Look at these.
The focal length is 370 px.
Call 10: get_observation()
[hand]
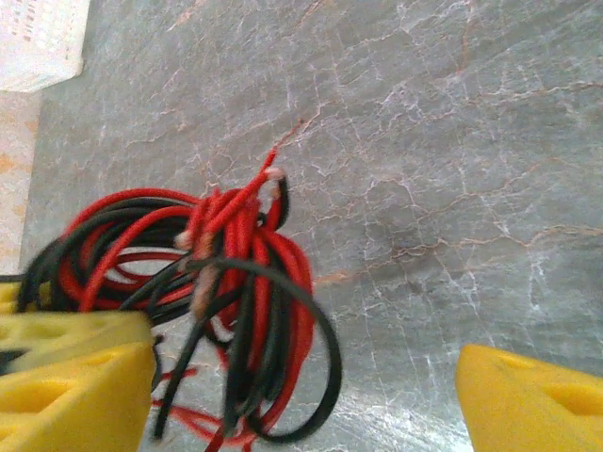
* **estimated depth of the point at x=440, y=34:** 170 mm
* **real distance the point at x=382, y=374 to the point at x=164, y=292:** 105 mm
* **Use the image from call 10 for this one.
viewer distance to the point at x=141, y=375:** 87 mm
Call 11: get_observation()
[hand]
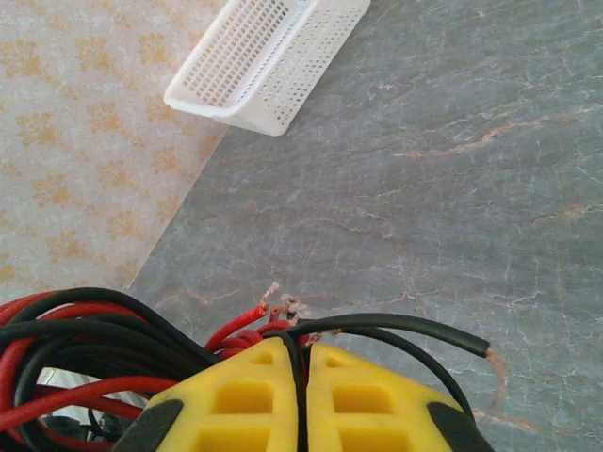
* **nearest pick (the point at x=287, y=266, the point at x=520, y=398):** the point at x=520, y=398
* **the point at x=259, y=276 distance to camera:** 459 mm
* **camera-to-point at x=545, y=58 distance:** 372 mm
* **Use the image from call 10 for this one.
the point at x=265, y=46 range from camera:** 246 mm
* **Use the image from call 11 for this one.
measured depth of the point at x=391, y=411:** 67 mm
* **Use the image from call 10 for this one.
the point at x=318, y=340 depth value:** 194 mm
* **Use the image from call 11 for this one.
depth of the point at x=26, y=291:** 580 mm
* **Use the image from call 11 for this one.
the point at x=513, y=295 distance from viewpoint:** 294 mm
